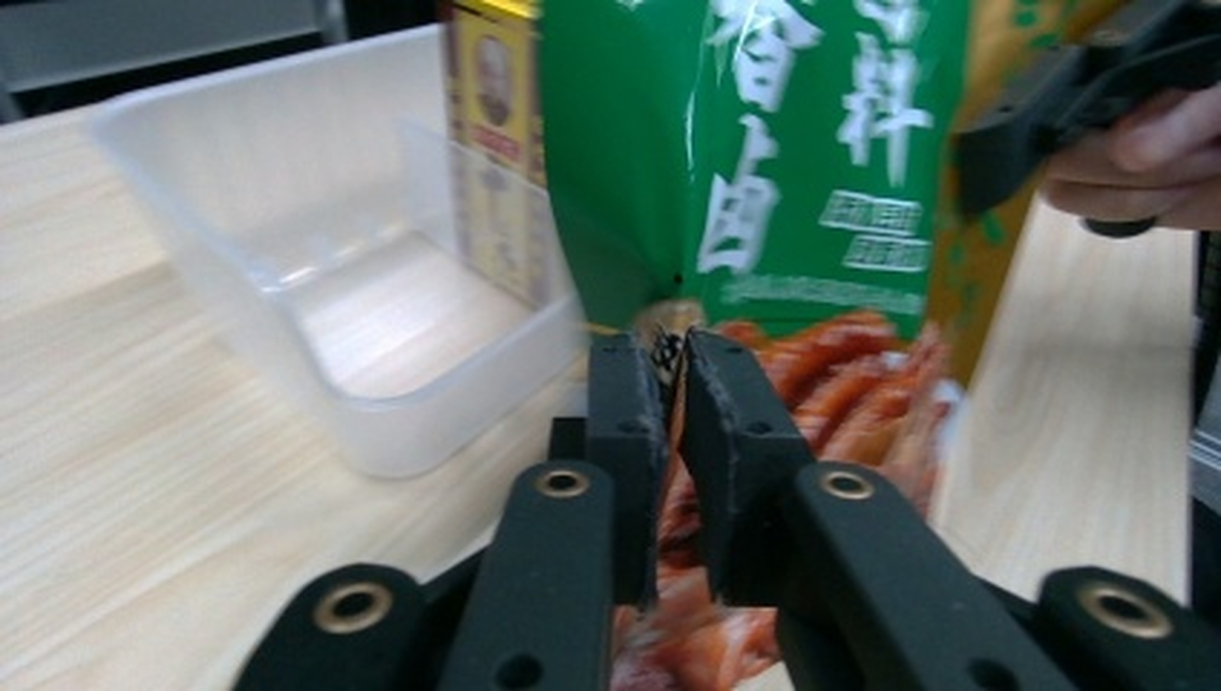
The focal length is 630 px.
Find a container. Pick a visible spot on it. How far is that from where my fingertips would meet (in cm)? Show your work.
Where the fingertips would meet: pixel (664, 387), depth ≈ 11.4 cm
Container: pixel (289, 162), depth ≈ 26.2 cm
Forward = object depth - fingertip depth = 26.2 - 11.4 = 14.8 cm
Right of the fingertips ≈ -14.5 cm
Down from the fingertips ≈ -8.5 cm
Distance = √(forward² + right² + down²) = √(14.8² + (-14.5)² + (-8.5)²) = 22.4 cm
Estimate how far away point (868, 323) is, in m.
0.156
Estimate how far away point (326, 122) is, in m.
0.266
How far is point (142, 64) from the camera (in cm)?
136.8
